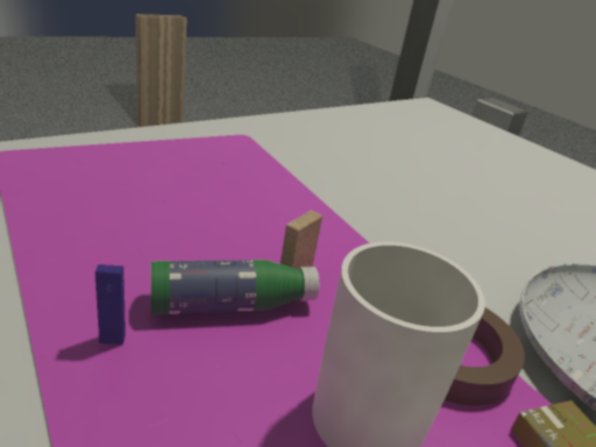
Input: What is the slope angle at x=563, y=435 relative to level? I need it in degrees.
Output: 0°
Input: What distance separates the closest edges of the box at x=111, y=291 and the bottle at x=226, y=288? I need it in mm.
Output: 21 mm
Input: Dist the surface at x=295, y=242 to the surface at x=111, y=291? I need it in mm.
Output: 167 mm
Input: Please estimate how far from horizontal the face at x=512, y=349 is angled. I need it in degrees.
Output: 0°
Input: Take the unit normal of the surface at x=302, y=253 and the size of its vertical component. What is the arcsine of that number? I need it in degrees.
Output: 0°
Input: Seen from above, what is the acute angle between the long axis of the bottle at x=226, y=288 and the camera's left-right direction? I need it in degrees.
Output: 13°
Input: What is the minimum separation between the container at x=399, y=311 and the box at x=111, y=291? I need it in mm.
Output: 152 mm
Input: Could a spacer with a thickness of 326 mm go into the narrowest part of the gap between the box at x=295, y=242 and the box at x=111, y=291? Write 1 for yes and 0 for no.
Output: 0
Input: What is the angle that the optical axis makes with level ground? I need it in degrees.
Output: 30°
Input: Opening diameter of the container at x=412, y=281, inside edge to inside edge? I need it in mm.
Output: 80 mm
